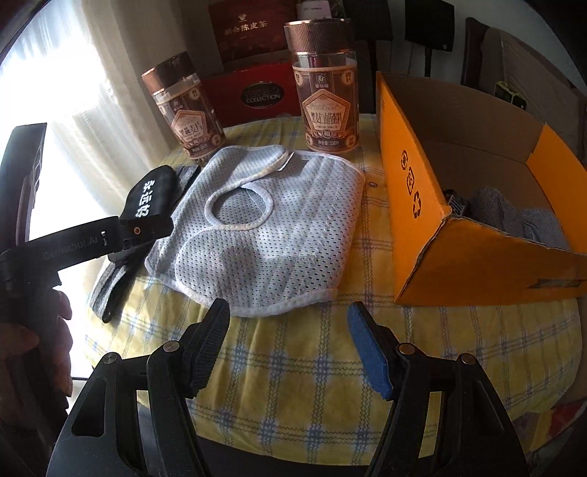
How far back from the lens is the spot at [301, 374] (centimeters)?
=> Around 12.6cm.
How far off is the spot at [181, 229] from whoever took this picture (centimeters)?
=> Close to 20.3cm.
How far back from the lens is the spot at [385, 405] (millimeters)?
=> Somewhere near 102mm.
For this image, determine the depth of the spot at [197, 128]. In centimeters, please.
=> It's roughly 24.2cm from the lens.
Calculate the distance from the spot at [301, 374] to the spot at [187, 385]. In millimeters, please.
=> They're about 86mm apart.
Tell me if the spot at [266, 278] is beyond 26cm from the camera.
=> no
